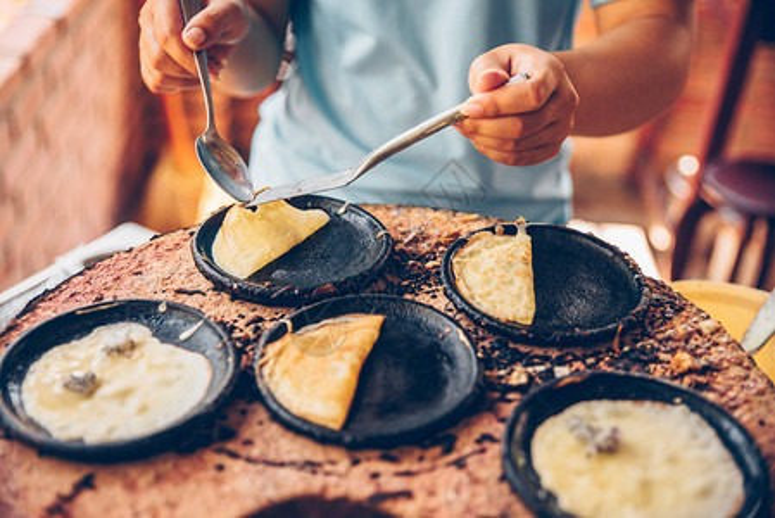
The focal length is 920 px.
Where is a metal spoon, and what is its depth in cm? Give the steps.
Location: (368, 159)
Edges: (247, 204), (527, 76)
Size in the image = sqrt((527 - 247)^2 + (204 - 76)^2) = 308 px
True size: about 19.2 cm
Depth = focal length * true size / size in the image = 920 * 19.2 / 308 = 57.4 cm
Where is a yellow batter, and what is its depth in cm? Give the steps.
Location: (114, 385)
Edges: (23, 397), (211, 372)
Size in the image = sqrt((211 - 23)^2 + (397 - 372)^2) = 190 px
True size: about 10.5 cm
Depth = focal length * true size / size in the image = 920 * 10.5 / 190 = 50.8 cm
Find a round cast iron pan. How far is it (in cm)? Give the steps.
Location: (392, 373)
Edges: (258, 379), (478, 370)
Size in the image = sqrt((478 - 258)^2 + (379 - 370)^2) = 220 px
True size: about 12.8 cm
Depth = focal length * true size / size in the image = 920 * 12.8 / 220 = 53.5 cm
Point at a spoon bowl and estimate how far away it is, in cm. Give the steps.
Location: (223, 164)
Edges: (202, 133), (249, 199)
Size in the image = sqrt((249 - 202)^2 + (199 - 133)^2) = 81 px
True size: about 5.8 cm
Depth = focal length * true size / size in the image = 920 * 5.8 / 81 = 65.9 cm
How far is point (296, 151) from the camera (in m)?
0.739
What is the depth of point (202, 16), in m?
0.615
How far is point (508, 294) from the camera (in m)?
0.588
